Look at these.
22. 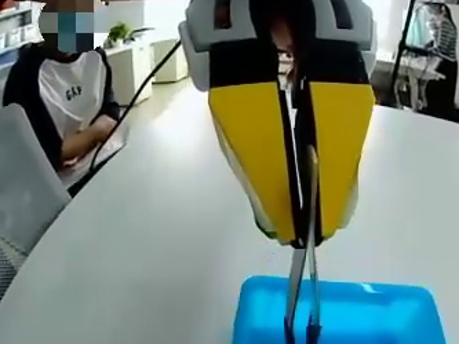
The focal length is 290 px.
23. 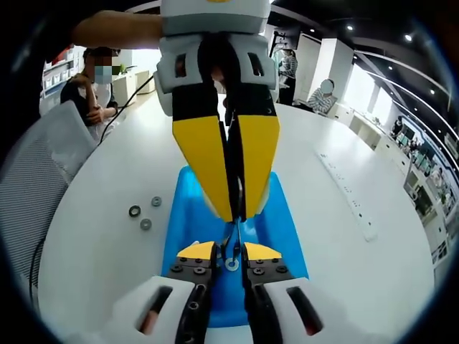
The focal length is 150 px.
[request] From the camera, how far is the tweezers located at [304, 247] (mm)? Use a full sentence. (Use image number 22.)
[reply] Along the camera's viewing axis, the tweezers located at [304, 247] are 79 mm out.
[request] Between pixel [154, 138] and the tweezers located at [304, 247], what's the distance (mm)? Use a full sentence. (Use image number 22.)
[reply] The real-world distance between pixel [154, 138] and the tweezers located at [304, 247] is approximately 455 mm.
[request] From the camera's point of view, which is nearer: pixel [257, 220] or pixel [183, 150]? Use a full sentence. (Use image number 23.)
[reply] In the comparison between pixel [257, 220] and pixel [183, 150], the closer to the camera is pixel [183, 150].
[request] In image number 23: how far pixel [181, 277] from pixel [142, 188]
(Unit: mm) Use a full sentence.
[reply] Measured in 3D, the distance from pixel [181, 277] to pixel [142, 188] is 185 mm.
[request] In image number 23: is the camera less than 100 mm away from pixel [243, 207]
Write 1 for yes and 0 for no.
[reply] 1
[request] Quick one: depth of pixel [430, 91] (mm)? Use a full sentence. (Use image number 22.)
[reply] The camera's distance to pixel [430, 91] comes out to 1849 mm.
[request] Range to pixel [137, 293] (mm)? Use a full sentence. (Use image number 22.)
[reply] Measured from the camera, pixel [137, 293] is 222 mm away.
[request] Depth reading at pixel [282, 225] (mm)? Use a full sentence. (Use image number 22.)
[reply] Along the camera's viewing axis, pixel [282, 225] is 76 mm out.
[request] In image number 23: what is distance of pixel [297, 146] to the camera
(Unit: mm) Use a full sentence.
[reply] Measured from the camera, pixel [297, 146] is 380 mm away.
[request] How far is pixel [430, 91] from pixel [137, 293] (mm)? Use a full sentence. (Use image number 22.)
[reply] The distance separating pixel [430, 91] and pixel [137, 293] is roughly 2424 mm.
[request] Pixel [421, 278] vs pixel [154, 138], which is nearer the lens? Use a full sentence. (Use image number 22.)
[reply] Of pixel [421, 278] and pixel [154, 138], the lower depth value goes to pixel [421, 278].
